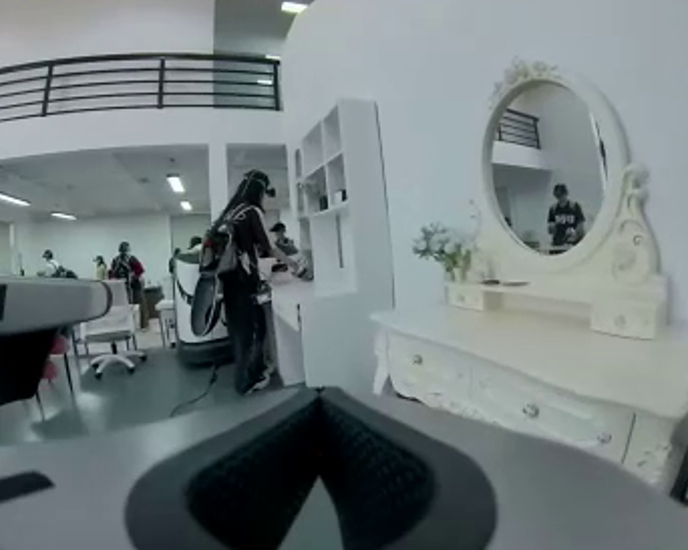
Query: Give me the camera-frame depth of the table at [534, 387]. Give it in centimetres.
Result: 58.7 centimetres
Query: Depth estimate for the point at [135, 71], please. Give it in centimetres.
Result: 252.5 centimetres
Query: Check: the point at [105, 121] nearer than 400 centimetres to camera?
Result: yes
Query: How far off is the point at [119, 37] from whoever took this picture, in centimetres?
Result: 247.7 centimetres
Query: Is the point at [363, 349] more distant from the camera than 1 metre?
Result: yes
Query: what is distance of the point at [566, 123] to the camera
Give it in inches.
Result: 30.0 inches
